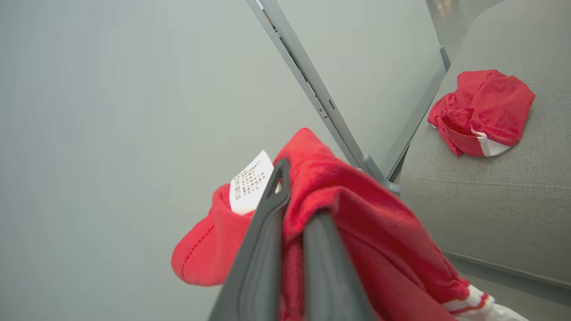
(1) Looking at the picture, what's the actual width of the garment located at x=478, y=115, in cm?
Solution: Somewhere near 19.6 centimetres.
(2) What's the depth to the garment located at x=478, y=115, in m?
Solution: 0.407 metres from the camera.
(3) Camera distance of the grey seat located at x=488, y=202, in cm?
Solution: Roughly 38.8 centimetres from the viewpoint.
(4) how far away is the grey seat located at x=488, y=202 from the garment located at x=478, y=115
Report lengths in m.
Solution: Approximately 0.170 metres.
